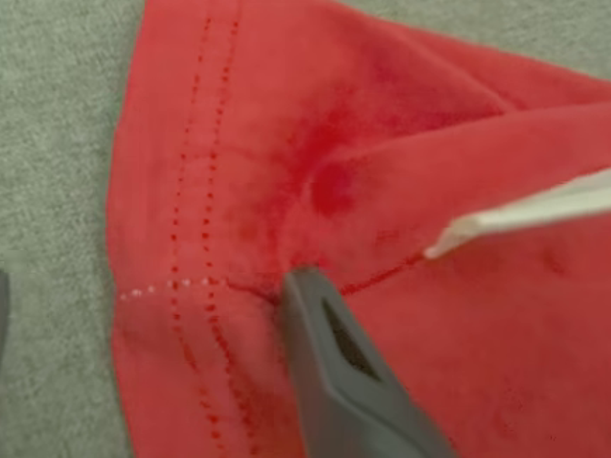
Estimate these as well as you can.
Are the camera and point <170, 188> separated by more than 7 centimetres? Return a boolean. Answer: true
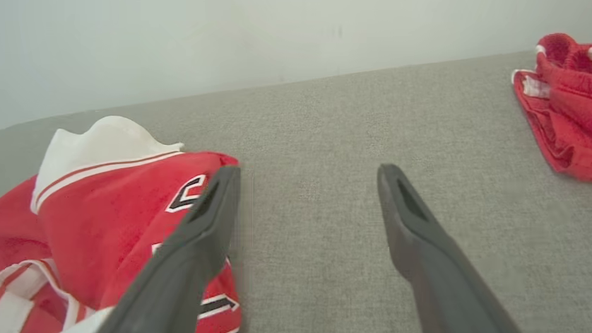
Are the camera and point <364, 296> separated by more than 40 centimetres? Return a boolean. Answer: false
